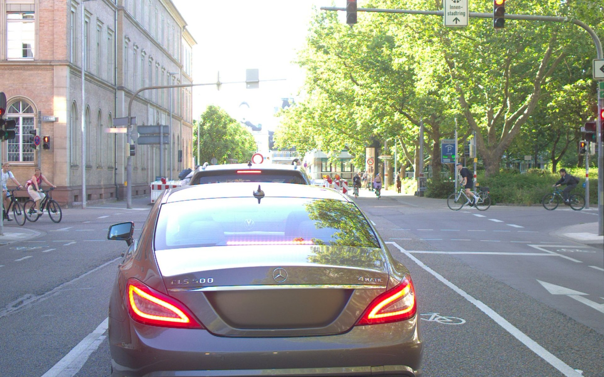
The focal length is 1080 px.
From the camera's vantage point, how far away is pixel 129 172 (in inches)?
2234

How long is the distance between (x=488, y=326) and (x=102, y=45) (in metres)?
41.6

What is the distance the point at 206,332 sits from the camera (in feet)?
18.8

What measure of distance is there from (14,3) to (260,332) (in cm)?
4118

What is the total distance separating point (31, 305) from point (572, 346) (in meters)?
6.42

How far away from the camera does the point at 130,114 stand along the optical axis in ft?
186

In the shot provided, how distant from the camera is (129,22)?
186ft

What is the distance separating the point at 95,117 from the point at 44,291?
36.5 meters

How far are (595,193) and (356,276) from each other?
43.7m

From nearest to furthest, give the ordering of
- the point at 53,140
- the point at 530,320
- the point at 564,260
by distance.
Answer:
the point at 530,320 < the point at 564,260 < the point at 53,140

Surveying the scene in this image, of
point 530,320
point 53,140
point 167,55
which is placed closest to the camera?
point 530,320

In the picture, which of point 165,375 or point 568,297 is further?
point 568,297

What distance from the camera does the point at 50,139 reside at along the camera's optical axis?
4352cm

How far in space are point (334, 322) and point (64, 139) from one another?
39913mm

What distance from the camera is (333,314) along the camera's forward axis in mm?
5755

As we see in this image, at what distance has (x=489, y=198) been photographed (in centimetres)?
4322

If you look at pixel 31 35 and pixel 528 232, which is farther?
pixel 31 35

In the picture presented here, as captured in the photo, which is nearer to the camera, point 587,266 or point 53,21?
point 587,266

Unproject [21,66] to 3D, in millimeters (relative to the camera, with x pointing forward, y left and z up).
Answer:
(44258, 11420, 4840)

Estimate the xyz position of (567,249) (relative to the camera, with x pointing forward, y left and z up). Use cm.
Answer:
(2242, -556, -135)

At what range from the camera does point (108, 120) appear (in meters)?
52.7

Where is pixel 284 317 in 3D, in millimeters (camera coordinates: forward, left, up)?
(5746, 80, -705)

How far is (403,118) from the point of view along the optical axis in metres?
70.3
